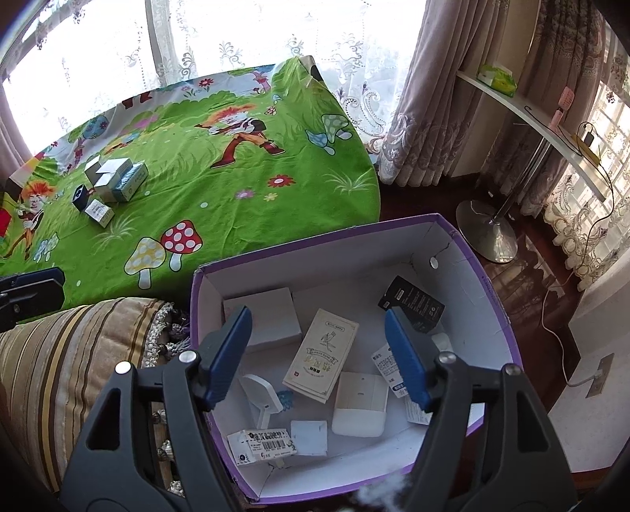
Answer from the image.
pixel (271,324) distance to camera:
273 millimeters
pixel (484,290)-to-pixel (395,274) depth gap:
126 millimeters
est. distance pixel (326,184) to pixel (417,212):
946 millimeters
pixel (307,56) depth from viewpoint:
369 millimeters
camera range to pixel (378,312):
322 millimeters
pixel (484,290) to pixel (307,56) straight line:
494 millimeters
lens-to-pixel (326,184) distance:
305 millimeters
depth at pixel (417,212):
1118 millimeters
